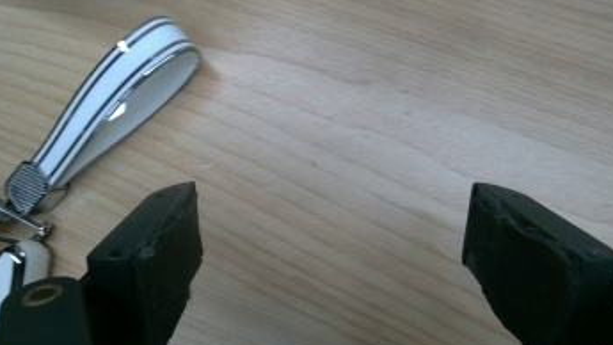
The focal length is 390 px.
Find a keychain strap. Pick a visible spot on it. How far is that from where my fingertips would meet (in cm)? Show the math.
Where the fingertips would meet: at (331, 207), depth ~ 11.2 cm
Keychain strap: at (146, 68), depth ~ 12.7 cm
Forward = object depth - fingertip depth = 12.7 - 11.2 = 1.5 cm
Right of the fingertips ~ -6.0 cm
Down from the fingertips ~ -4.5 cm
Distance = sqrt(forward**2 + right**2 + down**2) = sqrt(1.5**2 + (-6.0)**2 + (-4.5)**2) = 7.6 cm
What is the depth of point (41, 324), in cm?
5.6
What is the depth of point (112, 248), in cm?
6.7
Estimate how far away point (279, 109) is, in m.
0.14
